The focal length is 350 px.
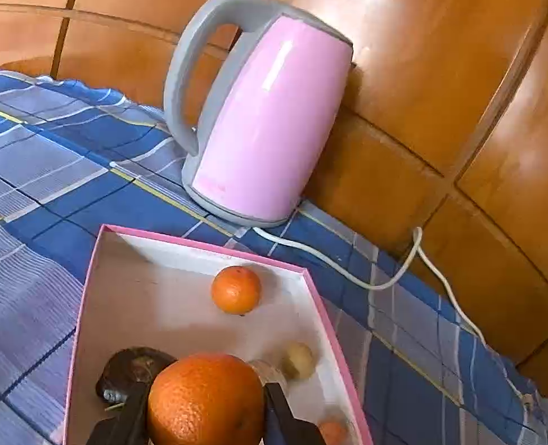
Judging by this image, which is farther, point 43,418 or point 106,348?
point 106,348

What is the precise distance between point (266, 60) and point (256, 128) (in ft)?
0.236

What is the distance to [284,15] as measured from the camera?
0.295 meters

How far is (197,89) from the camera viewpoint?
0.545 metres

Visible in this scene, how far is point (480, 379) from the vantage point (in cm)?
41.1

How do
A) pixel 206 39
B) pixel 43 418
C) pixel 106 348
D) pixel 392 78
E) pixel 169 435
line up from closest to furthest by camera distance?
pixel 169 435
pixel 43 418
pixel 106 348
pixel 206 39
pixel 392 78

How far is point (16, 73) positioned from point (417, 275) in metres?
0.898

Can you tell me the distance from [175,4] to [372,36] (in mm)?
321

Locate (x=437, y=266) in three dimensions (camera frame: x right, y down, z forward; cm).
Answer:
(28.1, 6.0, 54.1)

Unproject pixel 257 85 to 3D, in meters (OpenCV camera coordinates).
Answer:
(-0.011, -0.136, 0.323)

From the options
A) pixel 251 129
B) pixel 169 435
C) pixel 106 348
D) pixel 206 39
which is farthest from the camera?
pixel 251 129

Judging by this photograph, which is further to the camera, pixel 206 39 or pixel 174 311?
pixel 206 39

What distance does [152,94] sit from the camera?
583 mm

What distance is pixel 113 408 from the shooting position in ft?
0.506

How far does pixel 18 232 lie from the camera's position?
23.4 cm

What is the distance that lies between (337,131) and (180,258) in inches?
13.67

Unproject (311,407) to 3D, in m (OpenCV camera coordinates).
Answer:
(0.032, 0.132, 0.227)

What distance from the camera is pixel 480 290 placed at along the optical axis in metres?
0.528

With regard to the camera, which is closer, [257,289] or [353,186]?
[257,289]

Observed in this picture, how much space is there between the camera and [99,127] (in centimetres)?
45.9

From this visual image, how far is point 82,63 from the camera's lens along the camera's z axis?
58.1cm

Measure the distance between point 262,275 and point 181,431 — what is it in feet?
0.745

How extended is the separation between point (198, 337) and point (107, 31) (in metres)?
0.615
